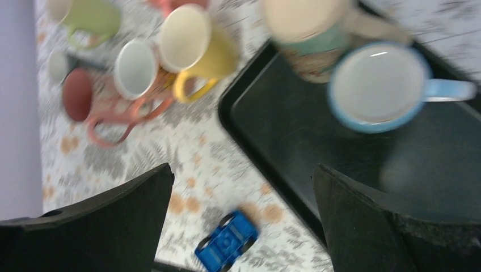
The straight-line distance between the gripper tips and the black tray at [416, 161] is 0.24 metres.
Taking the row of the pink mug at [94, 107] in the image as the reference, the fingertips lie below it.
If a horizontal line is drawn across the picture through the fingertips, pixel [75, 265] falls below it.
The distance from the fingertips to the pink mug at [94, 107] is 0.32 metres.
